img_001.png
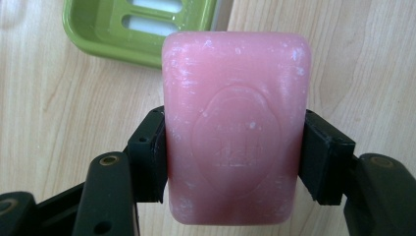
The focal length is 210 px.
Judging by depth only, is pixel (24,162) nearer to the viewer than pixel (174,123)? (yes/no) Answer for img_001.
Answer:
No.
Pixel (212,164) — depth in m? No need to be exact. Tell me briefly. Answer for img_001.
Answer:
Pixel (212,164) sits 0.08 m from the camera.
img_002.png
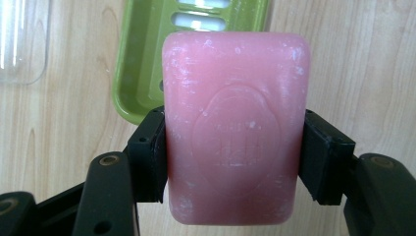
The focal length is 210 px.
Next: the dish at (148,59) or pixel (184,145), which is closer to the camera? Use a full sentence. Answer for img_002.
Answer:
When the dish at (148,59) and pixel (184,145) are compared by distance to the camera, the closer is pixel (184,145).
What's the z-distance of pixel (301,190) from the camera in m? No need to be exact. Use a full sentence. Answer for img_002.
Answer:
The estimated depth of pixel (301,190) from the camera is 0.17 m.
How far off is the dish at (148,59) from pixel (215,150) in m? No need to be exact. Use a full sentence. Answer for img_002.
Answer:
A string stretched from pixel (215,150) to the dish at (148,59) would measure 0.11 m.
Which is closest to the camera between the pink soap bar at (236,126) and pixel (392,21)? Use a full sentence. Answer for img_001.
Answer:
Measured from the camera, the closer of the pink soap bar at (236,126) and pixel (392,21) is the pink soap bar at (236,126).
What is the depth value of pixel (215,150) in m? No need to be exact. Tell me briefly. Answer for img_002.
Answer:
Along the camera's viewing axis, pixel (215,150) is 0.08 m out.
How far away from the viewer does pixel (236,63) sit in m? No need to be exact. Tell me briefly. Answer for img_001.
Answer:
Looking through the camera, pixel (236,63) is about 0.07 m away.
